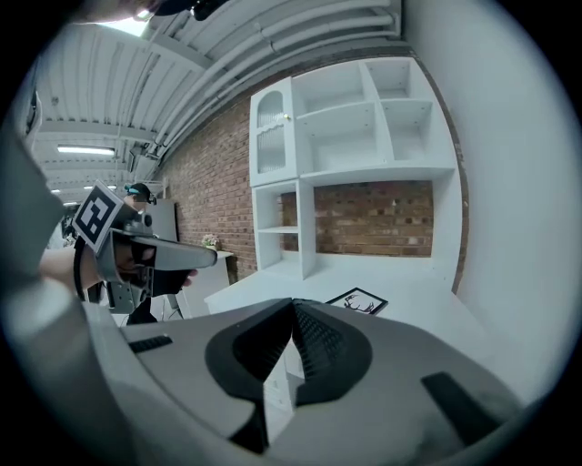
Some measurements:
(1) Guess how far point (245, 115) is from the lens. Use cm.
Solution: About 112.8 centimeters.
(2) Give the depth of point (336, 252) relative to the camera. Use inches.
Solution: About 35.3 inches.
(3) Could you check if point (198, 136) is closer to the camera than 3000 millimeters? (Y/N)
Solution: Y.
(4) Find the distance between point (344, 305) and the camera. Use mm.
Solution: About 442 millimeters.
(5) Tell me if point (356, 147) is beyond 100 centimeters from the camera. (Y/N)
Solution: N.
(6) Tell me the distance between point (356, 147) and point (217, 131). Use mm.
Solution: About 1589 millimeters.
